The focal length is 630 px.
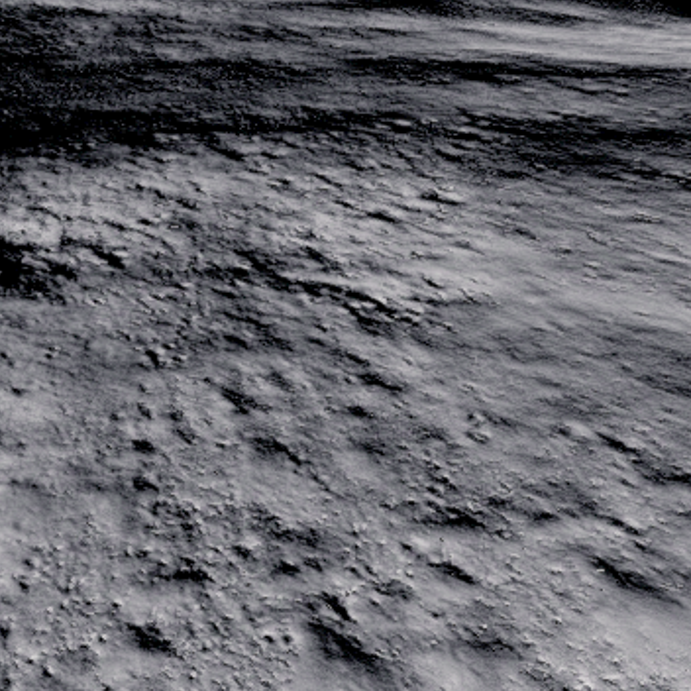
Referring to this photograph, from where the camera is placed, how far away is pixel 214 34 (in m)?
59.0

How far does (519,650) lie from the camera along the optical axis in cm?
793

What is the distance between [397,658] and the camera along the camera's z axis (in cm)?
776

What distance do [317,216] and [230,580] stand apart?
53.0 feet

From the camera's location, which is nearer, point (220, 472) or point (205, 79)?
point (220, 472)

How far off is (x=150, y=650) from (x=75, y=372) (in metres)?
7.67

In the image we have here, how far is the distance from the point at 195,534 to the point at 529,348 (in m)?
8.82

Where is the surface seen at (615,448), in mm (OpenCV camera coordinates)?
(4804, 1840, 11575)

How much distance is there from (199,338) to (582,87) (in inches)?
1381

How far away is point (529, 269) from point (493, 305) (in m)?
2.87

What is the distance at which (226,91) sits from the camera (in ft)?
137

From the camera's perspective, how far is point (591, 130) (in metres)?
32.6

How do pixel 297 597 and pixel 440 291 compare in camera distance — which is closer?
pixel 297 597

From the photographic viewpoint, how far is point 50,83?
144ft

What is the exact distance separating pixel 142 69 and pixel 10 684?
48397mm

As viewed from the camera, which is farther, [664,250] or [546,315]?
[664,250]

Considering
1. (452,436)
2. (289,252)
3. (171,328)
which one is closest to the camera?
(452,436)

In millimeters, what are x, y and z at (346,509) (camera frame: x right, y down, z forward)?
(-10, 2598, 10011)

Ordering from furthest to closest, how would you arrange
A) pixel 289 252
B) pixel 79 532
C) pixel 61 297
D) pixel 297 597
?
pixel 289 252, pixel 61 297, pixel 79 532, pixel 297 597

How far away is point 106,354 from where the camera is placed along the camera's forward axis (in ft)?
47.1

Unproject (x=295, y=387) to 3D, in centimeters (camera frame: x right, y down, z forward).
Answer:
(-108, 88, 1313)

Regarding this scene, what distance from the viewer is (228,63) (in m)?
48.8

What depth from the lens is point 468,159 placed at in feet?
95.8
